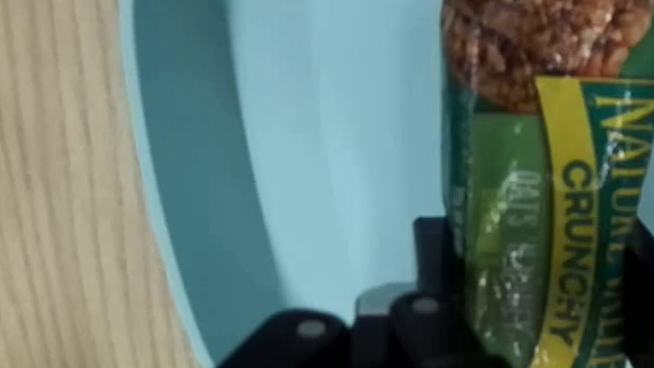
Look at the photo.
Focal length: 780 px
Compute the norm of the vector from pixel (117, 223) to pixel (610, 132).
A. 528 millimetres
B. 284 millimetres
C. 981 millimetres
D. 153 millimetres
D.
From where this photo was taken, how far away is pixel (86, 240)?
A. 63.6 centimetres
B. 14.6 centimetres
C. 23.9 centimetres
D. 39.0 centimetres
C.
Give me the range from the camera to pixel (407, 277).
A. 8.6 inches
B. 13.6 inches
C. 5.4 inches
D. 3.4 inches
A.
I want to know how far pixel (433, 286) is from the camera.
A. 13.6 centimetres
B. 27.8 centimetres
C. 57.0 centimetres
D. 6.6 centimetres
A.
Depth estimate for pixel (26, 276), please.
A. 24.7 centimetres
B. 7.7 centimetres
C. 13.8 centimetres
A.
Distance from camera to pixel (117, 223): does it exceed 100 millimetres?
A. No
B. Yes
B.
